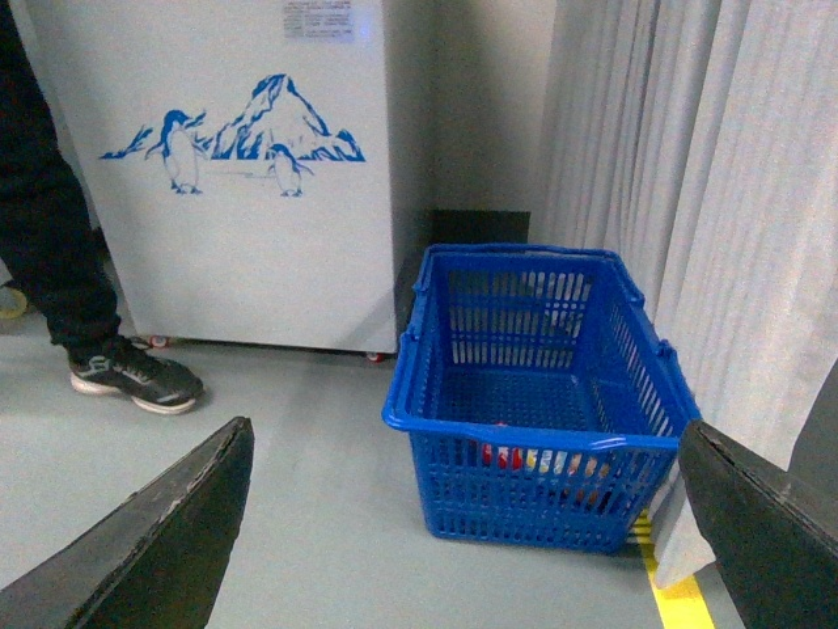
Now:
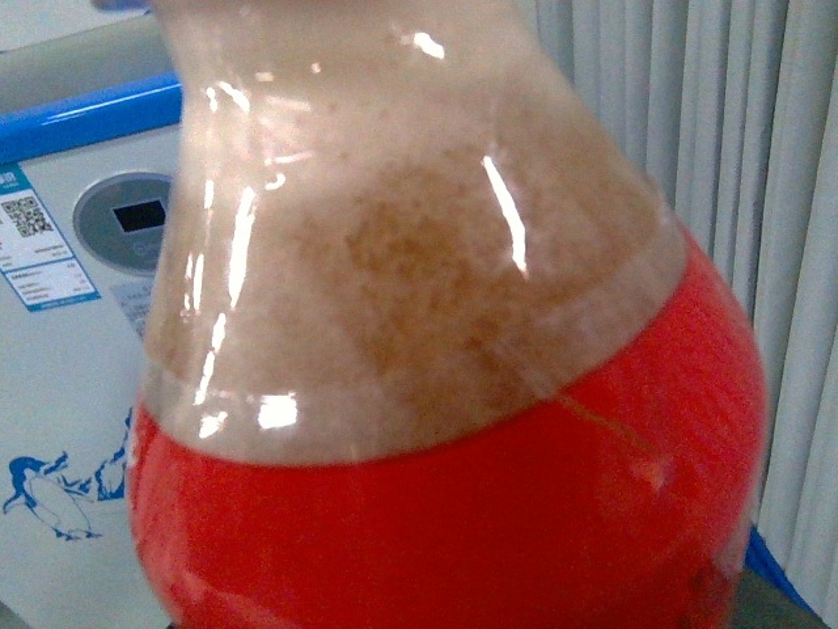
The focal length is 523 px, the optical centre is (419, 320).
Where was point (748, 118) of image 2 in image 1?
out of view
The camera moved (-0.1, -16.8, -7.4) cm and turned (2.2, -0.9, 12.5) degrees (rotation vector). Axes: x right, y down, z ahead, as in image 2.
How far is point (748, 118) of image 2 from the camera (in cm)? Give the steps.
In image 1: out of view, so can't triangulate
Depth ≈ 42.4 cm
